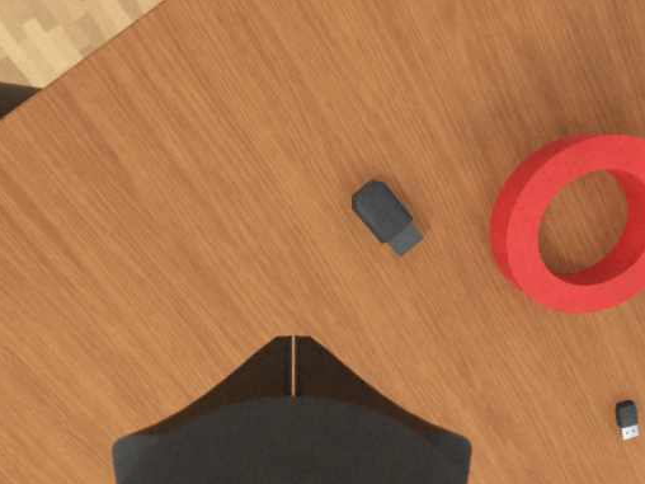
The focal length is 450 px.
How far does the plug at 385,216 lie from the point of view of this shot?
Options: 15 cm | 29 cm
29 cm
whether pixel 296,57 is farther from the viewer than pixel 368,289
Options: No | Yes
No
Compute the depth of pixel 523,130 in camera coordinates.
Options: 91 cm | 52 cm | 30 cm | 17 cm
30 cm
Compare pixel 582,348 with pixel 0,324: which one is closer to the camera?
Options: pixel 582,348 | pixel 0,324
pixel 0,324
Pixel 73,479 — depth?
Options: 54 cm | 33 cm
33 cm
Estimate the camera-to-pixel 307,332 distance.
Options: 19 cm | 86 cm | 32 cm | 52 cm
32 cm
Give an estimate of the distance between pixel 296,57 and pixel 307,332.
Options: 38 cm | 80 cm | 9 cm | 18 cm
18 cm
